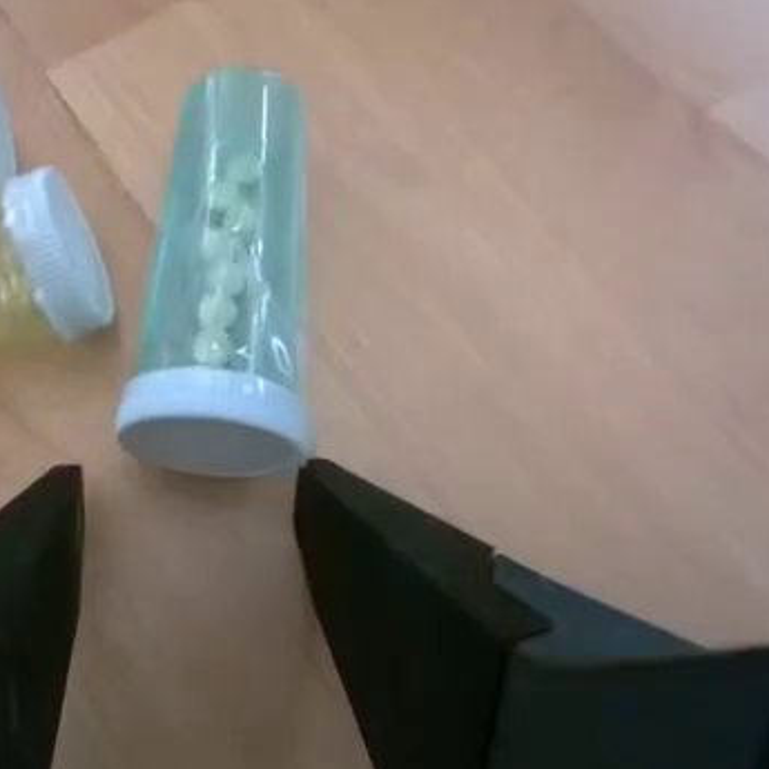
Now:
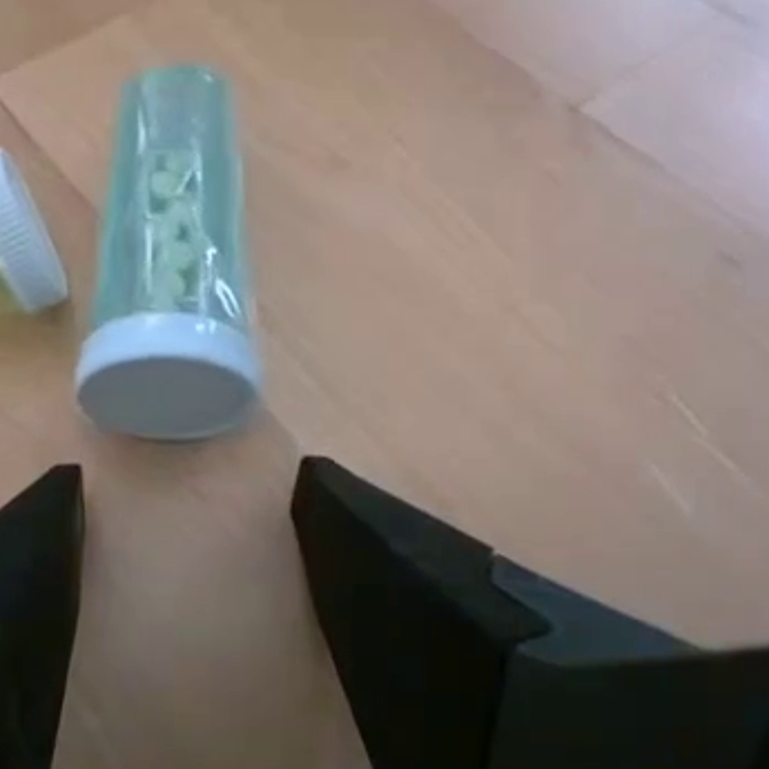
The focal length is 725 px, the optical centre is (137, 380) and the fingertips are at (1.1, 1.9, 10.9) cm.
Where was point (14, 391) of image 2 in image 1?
[54, 412]
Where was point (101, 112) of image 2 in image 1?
[163, 110]
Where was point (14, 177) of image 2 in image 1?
[60, 198]
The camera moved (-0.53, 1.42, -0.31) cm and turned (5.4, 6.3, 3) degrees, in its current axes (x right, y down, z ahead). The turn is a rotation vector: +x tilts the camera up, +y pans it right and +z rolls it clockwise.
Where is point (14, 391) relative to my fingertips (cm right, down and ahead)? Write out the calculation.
Match in image 1: (54, 412)
Lens distortion: small
With the camera's turn undone = (54, 412) rotated by (-5.4, -6.3, -3) degrees = (-26, 489)
Parallax in y = 489 - 391 = 98 px
Pixels from centre = 489 - 380 = 109 px
Depth = (focal length × move down - pixels from centre × move ahead) / parallax = (725 × 1.42 - 109 × (-0.31)) / 98 = (1029.5 - (-33.79)) / 98 = 1063.29 / 98 = 10.8 cm
Right of the camera = (x - centre x) × depth / focal length = (14 - 137) × 10.8 / 725 = -1.8 cm
Down from the camera = (y - centre y) × depth / focal length = (391 - 380) × 10.8 / 725 = 0.2 cm
From the fingertips = (right, down, depth) - fingertips = (-1.8, 0.2, 10.8) - (1.1, 1.9, 10.9) = (-2.9, -1.7, -0.1) cm
Between the fingers? maybe
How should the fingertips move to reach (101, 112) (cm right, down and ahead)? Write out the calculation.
Match in image 1: (163, 110)
Lens distortion: small
With the camera's turn undone = (163, 110) rotated by (-5.4, -6.3, -3) degrees = (72, 186)
Parallax in y = 186 - 112 = 74 px
Pixels from centre = 186 - 380 = -194 px
Depth = (focal length × move down - pixels from centre × move ahead) / parallax = (725 × 1.42 - (-194) × (-0.31)) / 74 = (1029.5 - 60.14) / 74 = 969.36 / 74 = 13.1 cm
Right of the camera = (x - centre x) × depth / focal length = (101 - 137) × 13.1 / 725 = -0.7 cm
Down from the camera = (y - centre y) × depth / focal length = (112 - 380) × 13.1 / 725 = -4.8 cm
From the fingertips = (right, down, depth) - fingertips = (-0.7, -4.8, 13.1) - (1.1, 1.9, 10.9) = (-1.8, -6.7, 2.2) cm
Between the fingers? no
